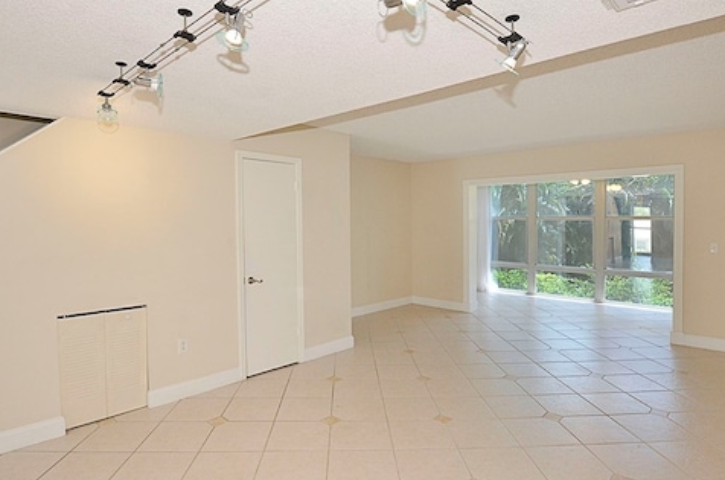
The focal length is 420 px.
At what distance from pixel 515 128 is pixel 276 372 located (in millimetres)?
3650

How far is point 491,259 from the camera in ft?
30.6

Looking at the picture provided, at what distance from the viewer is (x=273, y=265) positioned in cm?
419

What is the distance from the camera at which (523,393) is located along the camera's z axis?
363cm

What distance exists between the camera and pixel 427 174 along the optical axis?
23.9ft

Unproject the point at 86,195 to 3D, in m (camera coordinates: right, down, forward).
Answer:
(-2.04, -0.33, 3.01)

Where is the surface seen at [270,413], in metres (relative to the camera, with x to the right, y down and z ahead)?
(-0.73, 1.36, 3.27)

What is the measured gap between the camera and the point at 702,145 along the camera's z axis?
4.92 meters

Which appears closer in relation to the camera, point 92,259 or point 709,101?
point 92,259

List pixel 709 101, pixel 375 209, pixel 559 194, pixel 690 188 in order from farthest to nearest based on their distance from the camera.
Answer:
pixel 559 194 > pixel 375 209 > pixel 690 188 > pixel 709 101

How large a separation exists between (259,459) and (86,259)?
1.92m

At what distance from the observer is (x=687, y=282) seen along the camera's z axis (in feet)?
16.5

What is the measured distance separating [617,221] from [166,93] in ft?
25.2

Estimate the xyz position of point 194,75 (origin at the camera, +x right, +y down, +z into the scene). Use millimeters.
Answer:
(-886, -862, 2156)

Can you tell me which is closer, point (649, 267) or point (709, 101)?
point (709, 101)

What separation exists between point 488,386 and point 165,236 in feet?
10.2

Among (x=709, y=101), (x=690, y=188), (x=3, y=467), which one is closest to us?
(x=3, y=467)

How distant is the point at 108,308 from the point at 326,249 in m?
2.22

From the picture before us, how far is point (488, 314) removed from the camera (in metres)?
6.77

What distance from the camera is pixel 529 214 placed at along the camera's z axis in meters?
8.65

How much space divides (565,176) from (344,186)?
318 cm

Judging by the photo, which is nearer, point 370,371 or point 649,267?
point 370,371

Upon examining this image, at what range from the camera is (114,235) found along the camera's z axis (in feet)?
10.4
